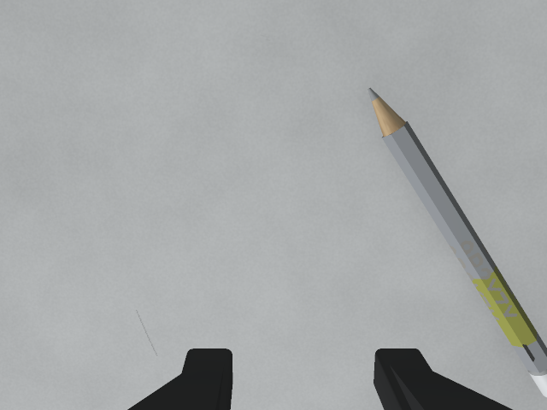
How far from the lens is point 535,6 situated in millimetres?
132

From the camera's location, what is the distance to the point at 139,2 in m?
0.13

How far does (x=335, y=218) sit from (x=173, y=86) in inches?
2.28

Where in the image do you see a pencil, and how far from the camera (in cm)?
(469, 249), 13.8 cm

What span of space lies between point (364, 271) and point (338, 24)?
6.9cm

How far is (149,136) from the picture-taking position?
140 millimetres

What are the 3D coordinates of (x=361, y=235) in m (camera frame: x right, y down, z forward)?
(0.025, 0.009, 0.145)

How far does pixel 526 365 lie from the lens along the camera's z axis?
0.482 ft

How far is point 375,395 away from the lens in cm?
15.4

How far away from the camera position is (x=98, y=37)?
0.13 metres

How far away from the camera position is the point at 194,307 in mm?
149

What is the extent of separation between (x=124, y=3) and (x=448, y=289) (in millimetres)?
120

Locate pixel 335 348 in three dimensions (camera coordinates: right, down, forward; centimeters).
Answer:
(1.9, 4.3, 15.2)

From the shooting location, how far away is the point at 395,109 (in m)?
0.14

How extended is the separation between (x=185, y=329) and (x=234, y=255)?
0.091 feet
